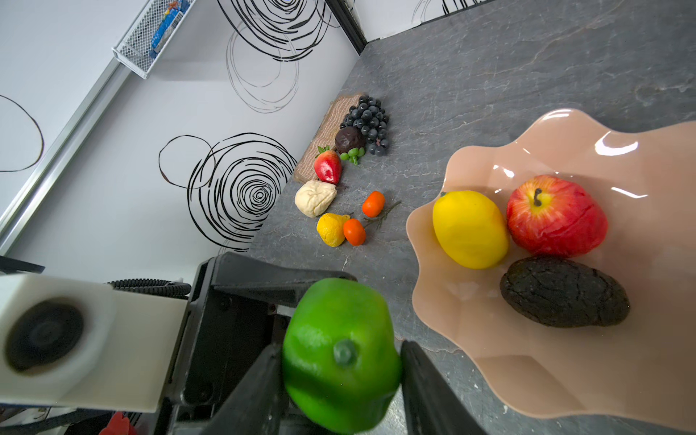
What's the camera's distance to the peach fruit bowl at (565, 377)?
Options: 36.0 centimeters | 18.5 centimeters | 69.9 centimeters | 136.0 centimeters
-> 18.5 centimeters
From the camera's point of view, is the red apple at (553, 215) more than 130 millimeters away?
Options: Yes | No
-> Yes
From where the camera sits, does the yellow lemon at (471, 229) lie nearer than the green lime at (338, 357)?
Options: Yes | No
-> No
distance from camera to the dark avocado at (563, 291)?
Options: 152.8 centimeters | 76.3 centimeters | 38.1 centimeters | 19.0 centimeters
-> 19.0 centimeters
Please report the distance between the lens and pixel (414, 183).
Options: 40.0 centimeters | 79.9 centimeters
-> 40.0 centimeters
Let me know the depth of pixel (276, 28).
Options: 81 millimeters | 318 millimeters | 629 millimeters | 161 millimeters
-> 629 millimeters
